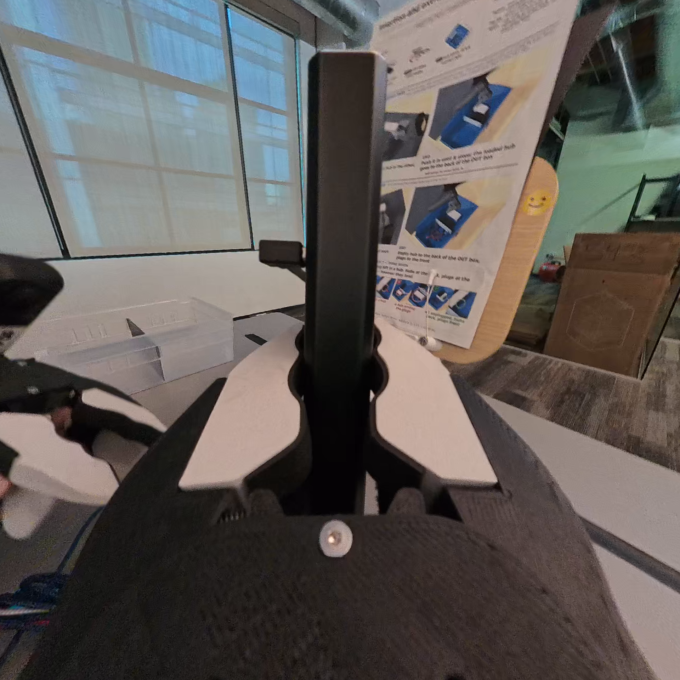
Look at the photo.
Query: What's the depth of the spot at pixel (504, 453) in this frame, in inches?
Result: 2.7
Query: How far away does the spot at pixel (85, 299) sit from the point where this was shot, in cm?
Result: 228.3
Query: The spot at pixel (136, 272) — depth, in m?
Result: 2.467
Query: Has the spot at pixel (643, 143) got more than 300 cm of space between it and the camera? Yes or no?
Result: Yes.
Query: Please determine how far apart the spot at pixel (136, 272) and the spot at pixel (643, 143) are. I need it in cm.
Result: 741.0
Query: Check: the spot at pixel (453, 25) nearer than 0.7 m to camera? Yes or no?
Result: Yes.
